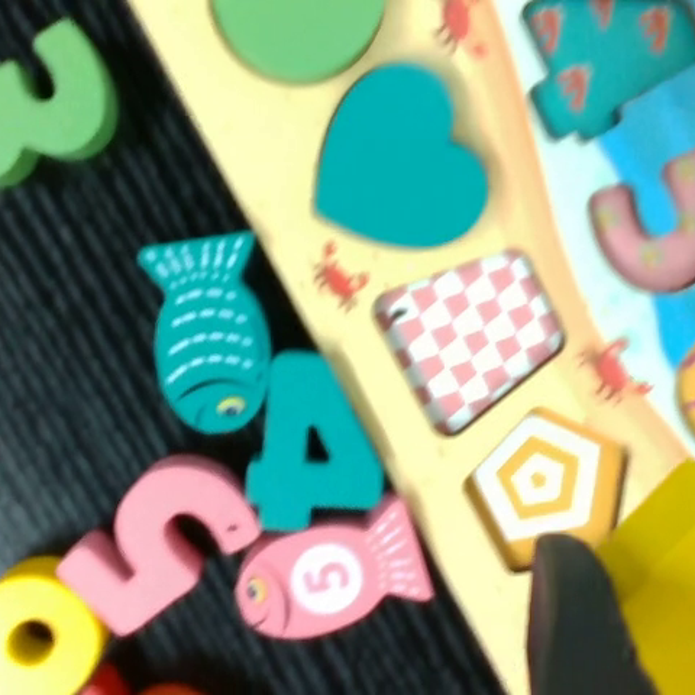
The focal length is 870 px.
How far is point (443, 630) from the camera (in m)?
0.209
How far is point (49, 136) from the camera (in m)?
0.180
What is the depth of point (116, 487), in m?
0.200
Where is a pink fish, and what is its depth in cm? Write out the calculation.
Location: (312, 582)
Edge pixels: (239, 605), (419, 545)
Span in the image = √((419 - 239)² + (605 - 545)²) = 190 px
Real span ≈ 4.2 cm
Depth = focal length × real span / span in the image = 870 × 4.2 / 190 = 19.2 cm
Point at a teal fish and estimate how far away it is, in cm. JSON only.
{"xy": [212, 346], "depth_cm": 18.2}
